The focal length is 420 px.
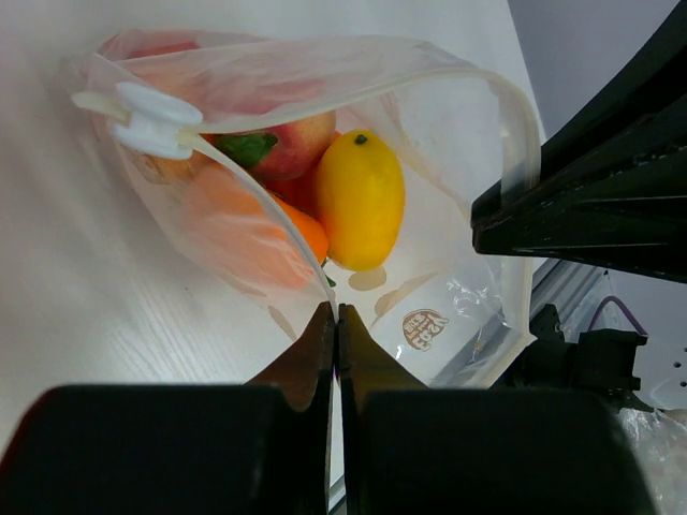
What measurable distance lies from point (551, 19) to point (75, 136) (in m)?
0.66

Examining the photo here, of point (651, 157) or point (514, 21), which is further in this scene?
point (514, 21)

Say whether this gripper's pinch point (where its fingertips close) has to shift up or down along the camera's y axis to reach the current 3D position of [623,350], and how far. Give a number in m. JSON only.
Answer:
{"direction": "down", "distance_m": 0.077}

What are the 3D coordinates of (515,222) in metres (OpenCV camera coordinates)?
(0.059, -0.013, 0.145)

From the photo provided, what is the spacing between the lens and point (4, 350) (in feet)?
0.78

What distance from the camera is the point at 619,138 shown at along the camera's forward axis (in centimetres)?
12.5

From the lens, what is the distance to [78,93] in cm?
26.4

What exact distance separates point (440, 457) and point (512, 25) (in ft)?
2.31

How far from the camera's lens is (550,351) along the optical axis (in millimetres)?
521

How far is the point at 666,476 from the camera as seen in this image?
22.09 inches

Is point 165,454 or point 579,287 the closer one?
point 165,454

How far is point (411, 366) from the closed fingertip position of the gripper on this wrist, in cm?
31.3

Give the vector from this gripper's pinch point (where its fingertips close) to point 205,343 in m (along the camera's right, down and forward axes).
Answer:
(-0.101, 0.041, 0.157)

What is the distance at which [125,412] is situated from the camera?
0.106 feet

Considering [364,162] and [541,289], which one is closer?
[364,162]

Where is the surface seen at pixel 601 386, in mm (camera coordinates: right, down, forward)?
(275, 135, 445)

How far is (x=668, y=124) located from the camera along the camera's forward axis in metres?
0.12

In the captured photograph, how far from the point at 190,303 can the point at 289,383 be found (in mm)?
245

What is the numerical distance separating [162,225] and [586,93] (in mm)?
644

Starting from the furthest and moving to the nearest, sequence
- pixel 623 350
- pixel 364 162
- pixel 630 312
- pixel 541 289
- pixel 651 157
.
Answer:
pixel 630 312, pixel 541 289, pixel 623 350, pixel 364 162, pixel 651 157

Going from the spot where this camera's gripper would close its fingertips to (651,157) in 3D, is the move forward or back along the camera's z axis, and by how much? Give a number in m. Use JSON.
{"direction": "back", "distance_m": 0.031}

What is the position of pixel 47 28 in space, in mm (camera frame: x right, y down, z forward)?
(-184, -144, 257)

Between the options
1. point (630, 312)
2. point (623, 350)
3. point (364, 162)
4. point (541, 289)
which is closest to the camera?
point (364, 162)

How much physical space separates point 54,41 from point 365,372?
0.30 metres

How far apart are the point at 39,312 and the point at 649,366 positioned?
529mm

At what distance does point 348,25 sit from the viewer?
0.41 metres

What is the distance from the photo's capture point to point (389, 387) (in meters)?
0.08
